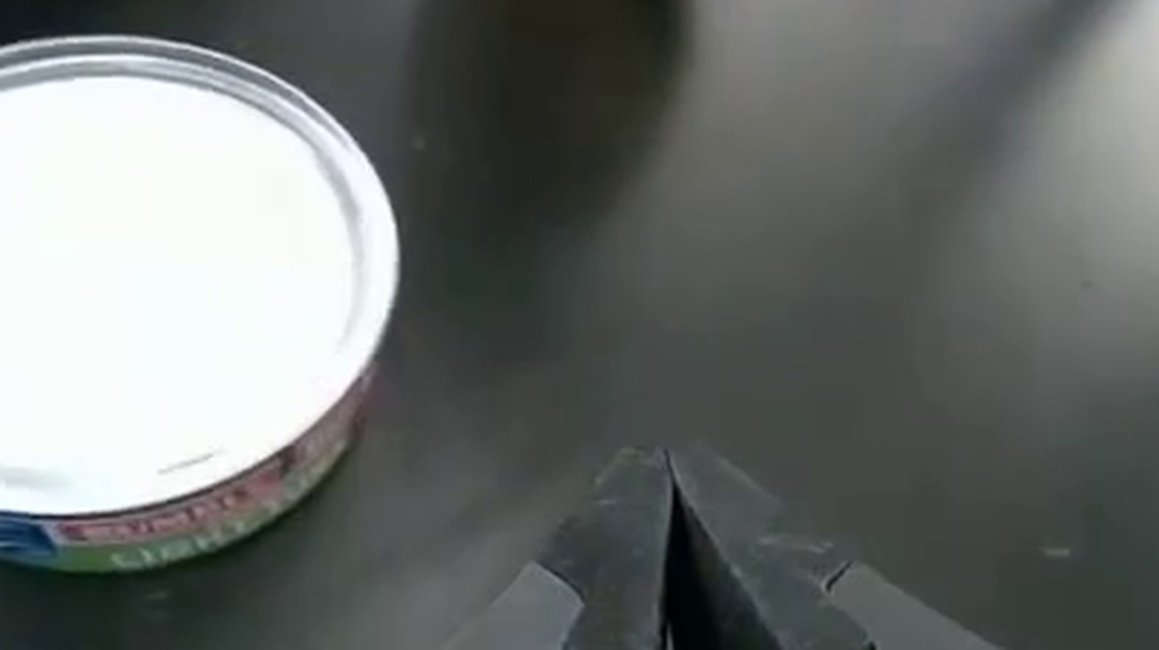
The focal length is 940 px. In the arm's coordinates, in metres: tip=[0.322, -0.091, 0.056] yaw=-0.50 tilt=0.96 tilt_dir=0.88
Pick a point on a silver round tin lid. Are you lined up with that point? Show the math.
Silver round tin lid: at (79, 257)
Where the gripper would land, going straight down: (552, 635)
Offset right in the picture ≈ -0.079 m
Offset up in the picture ≈ 0.038 m
Picture right, in the arm's axes = (cos(yaw), sin(yaw)) = (cos(-0.50), sin(-0.50)) = (0.878, -0.479)
Picture up, in the arm's axes = (-sin(yaw), cos(yaw)) = (0.479, 0.878)
Move = offset right × picture right + offset up × picture up = -0.079 × (0.878, -0.479) + 0.038 × (0.479, 0.878) = (-0.051, 0.071) m
Target = tip + move = (0.322, -0.091) + (-0.051, 0.071) = (0.271, -0.020) m
Length of the move = √((-0.051)² + 0.071²) = 0.087 m
Lined up (within 0.02 m)? 0.087 ≥ 0.02, so no
